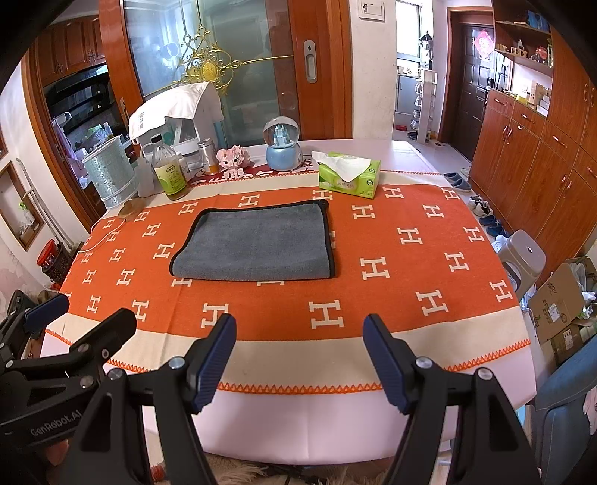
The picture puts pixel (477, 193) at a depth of 163.7 centimeters.
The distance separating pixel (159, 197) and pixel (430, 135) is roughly 335.6 centimeters.
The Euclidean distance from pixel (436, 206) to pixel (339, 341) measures 39.8 centimeters.
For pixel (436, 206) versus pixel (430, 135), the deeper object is pixel (430, 135).
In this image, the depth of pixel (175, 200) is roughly 58.0 centimeters.
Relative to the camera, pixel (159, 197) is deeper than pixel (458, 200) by 13.0 centimeters.
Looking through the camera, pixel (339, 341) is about 29.9 centimeters away.
